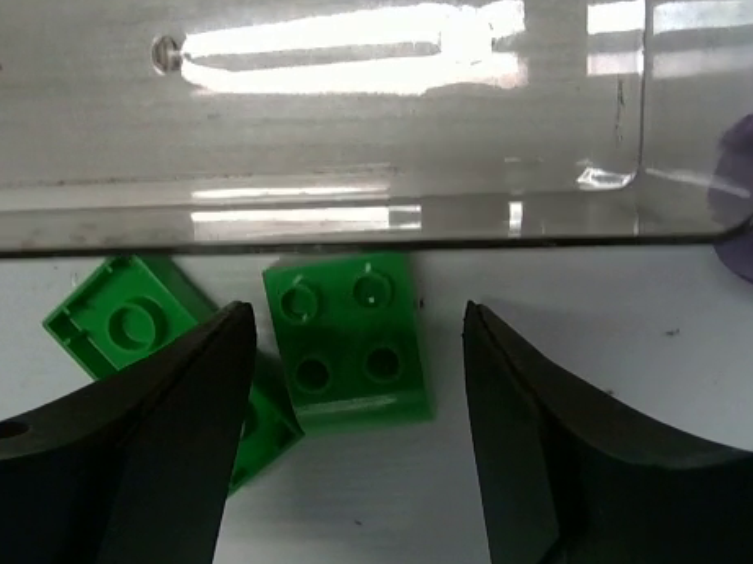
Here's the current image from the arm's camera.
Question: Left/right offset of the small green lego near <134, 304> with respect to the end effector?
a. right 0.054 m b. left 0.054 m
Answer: b

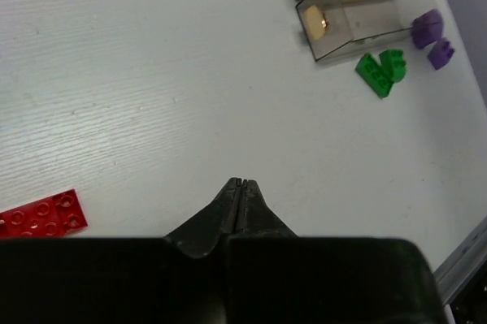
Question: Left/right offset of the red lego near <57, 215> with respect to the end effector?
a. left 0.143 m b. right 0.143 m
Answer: a

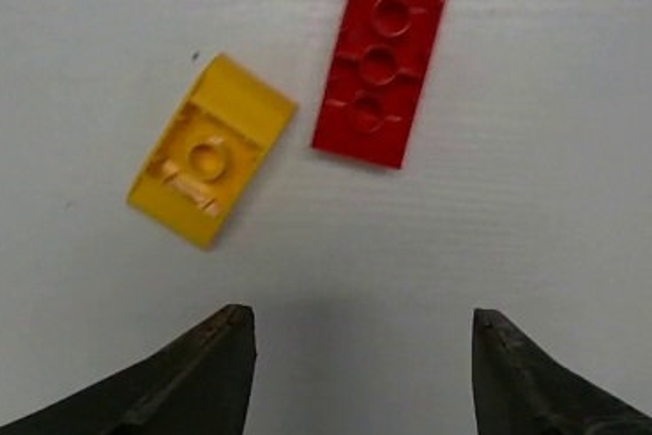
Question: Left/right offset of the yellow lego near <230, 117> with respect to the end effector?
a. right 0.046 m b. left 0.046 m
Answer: b

